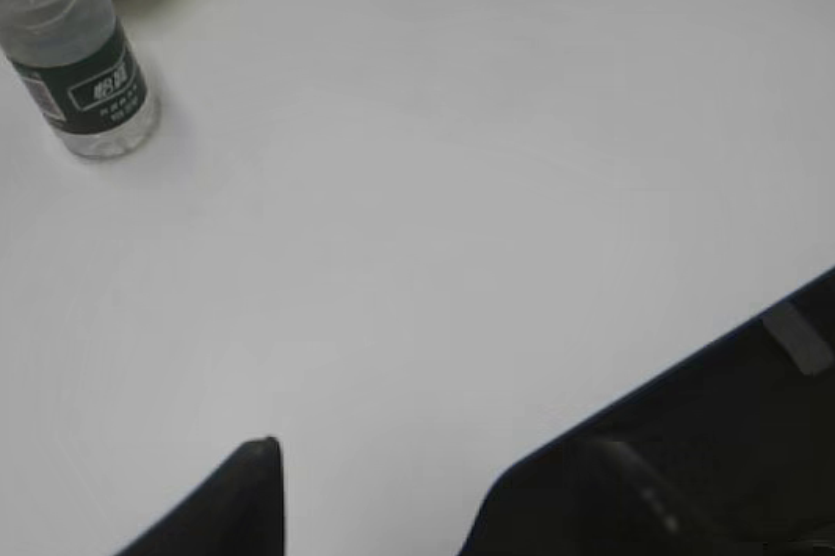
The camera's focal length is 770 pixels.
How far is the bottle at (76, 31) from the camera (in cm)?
36.8
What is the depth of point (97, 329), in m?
0.397
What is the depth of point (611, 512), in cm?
10.1
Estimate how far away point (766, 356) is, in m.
1.244
